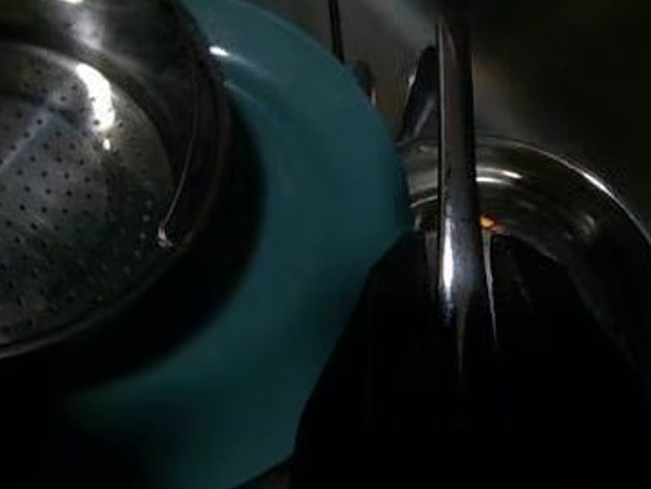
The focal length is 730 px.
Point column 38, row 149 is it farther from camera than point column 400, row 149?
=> no
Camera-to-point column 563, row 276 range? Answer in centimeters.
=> about 9.1 centimeters
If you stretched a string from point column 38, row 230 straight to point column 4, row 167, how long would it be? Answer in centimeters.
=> about 2.4 centimeters
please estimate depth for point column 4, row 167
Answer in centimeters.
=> about 25.1 centimeters
